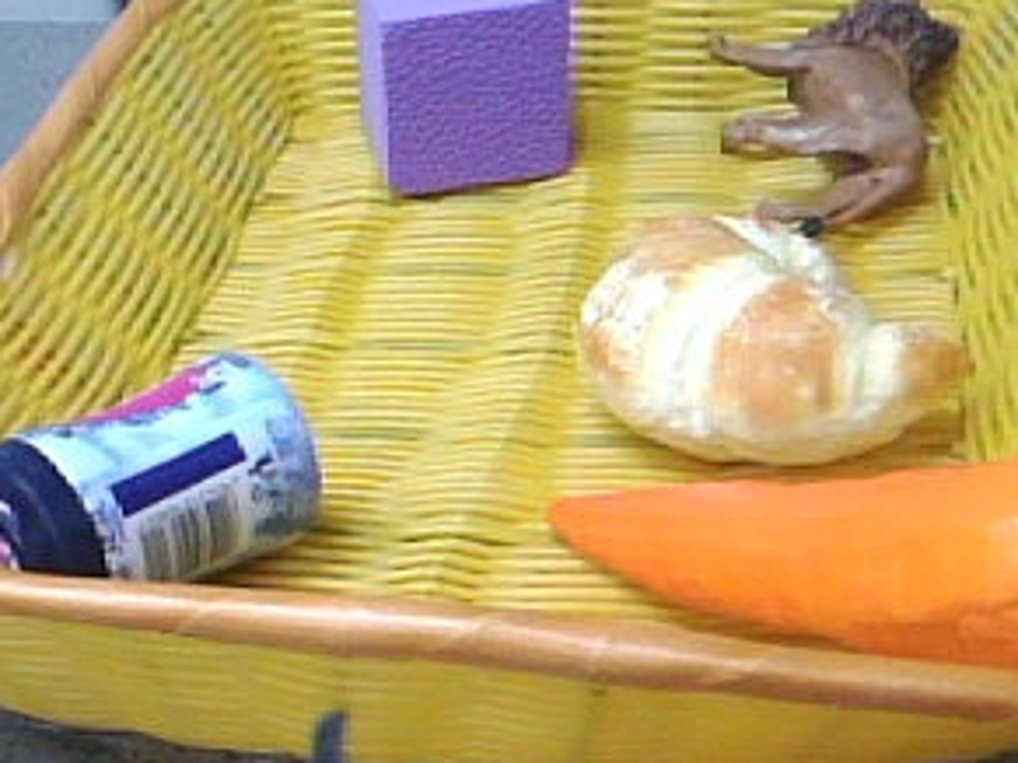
Input: Please report the distance between the lens and the toy croissant. Roughly is fine.
Output: approximately 16 in
Input: What's the spatial distance between the purple foam cube at pixel (460,64) and the small brown toy animal at pixel (841,99)? Roughly is fine.
Output: approximately 5 in
Input: What does the toy croissant measure across? Roughly is fine.
Output: approximately 3 in
